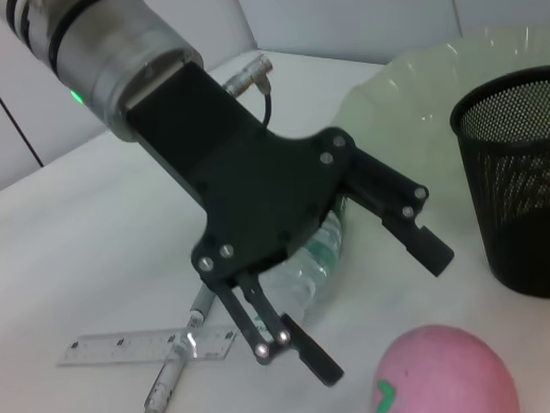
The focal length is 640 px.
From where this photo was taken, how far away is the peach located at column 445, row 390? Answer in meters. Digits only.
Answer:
0.268
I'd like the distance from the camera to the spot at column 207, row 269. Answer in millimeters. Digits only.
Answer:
265
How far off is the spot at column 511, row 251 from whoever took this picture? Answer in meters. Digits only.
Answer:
0.360
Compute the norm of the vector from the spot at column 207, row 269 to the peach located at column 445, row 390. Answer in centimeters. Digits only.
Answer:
11.0
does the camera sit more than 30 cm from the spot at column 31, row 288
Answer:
Yes.
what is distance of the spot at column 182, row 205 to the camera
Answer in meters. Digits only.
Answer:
0.625
